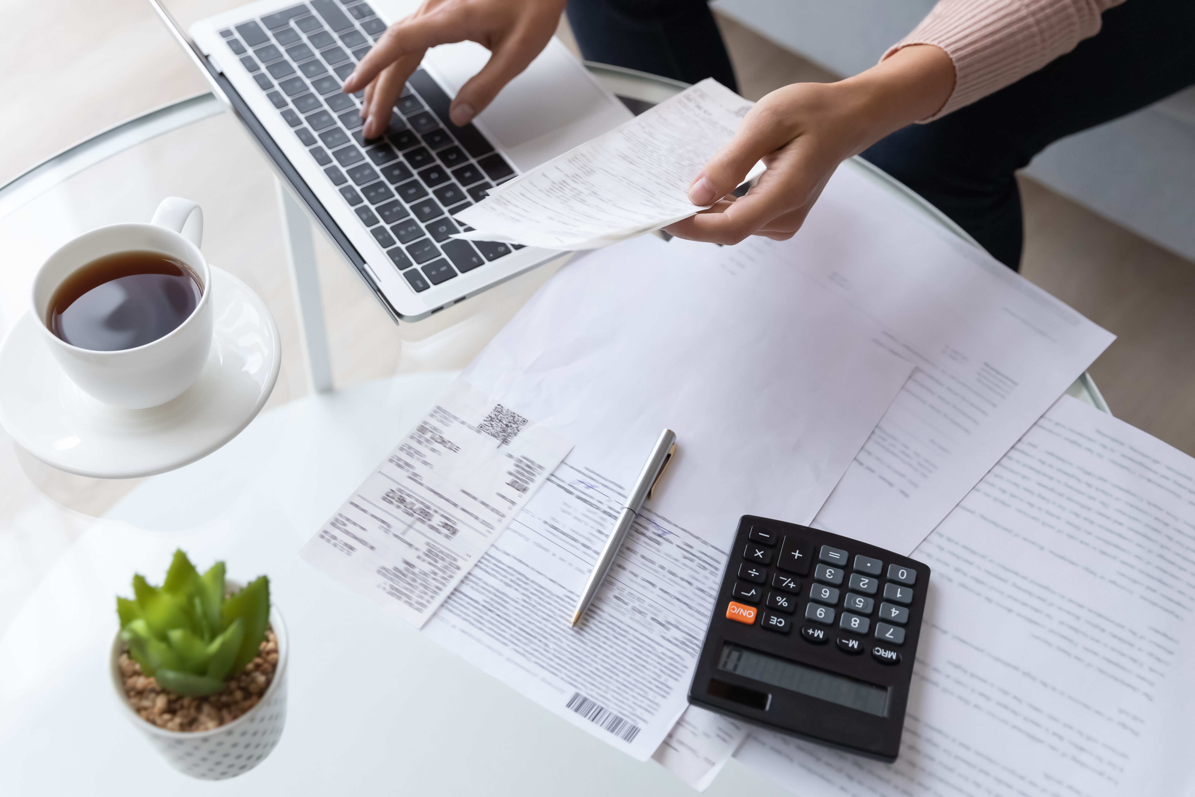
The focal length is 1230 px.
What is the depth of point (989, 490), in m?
0.718
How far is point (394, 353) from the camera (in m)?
0.778
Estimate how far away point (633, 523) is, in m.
0.692
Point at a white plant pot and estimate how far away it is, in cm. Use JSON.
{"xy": [221, 740], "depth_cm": 55.0}
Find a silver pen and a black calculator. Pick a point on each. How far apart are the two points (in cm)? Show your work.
Silver pen: pixel (627, 515), depth: about 68.5 cm
Black calculator: pixel (813, 637), depth: about 64.5 cm
Difference across the image: about 11.4 cm
Depth difference = 68.5 - 64.5 = 4.0 cm
Total distance = sqrt(difference across the image^2 + depth difference^2) = sqrt(11.4^2 + 4.0^2) = 12.1 cm
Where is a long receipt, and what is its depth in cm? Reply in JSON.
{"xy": [614, 178], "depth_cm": 75.0}
